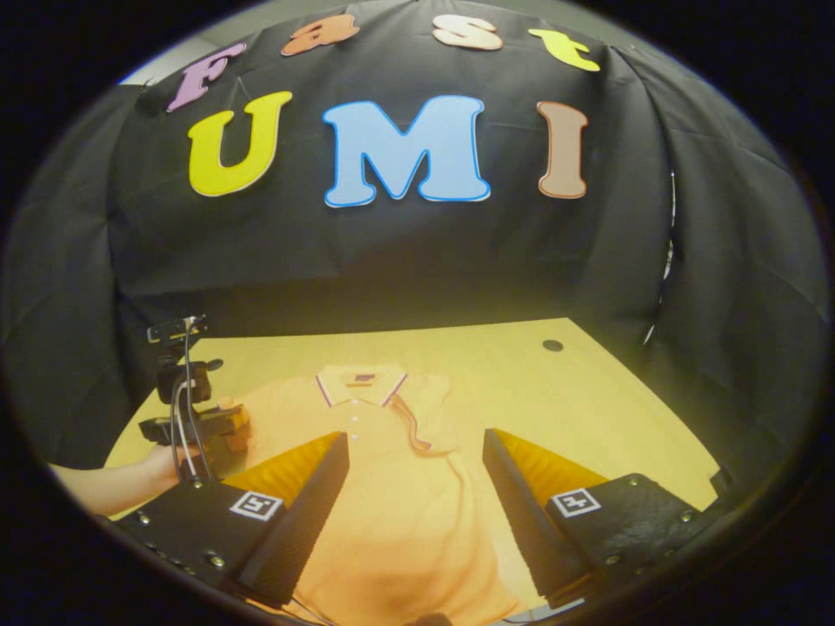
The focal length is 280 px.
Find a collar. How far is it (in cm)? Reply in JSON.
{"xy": [369, 383], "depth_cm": 50.3}
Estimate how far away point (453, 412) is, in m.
0.428
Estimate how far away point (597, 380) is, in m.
0.465
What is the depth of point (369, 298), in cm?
64.2
